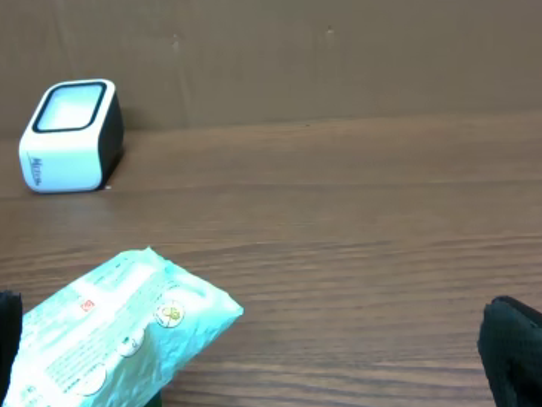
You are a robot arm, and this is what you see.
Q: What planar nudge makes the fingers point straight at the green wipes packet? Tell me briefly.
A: 4.9cm left and 7.6cm down in the gripper's own frame.
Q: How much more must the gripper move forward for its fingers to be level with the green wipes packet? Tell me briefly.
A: The green wipes packet: 7.6cm.
